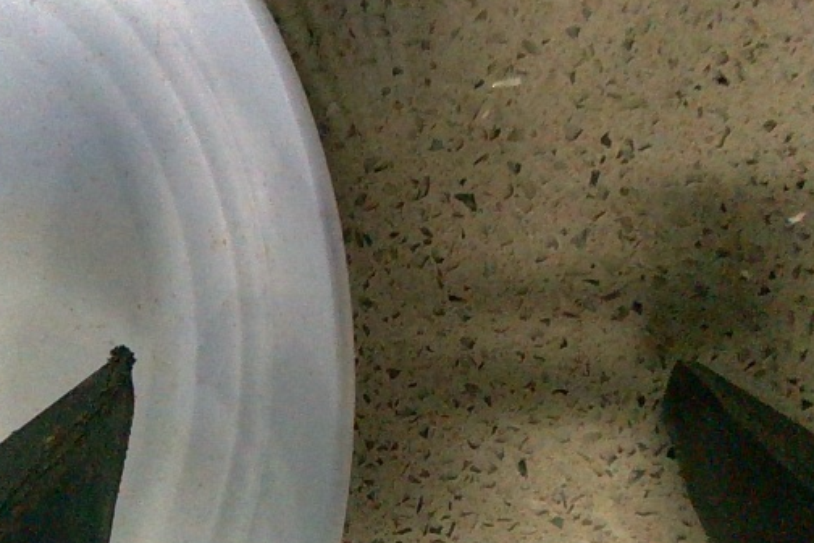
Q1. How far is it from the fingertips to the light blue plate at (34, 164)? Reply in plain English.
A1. Straight-line range from the fingertips to the light blue plate at (34, 164): 2.9 inches.

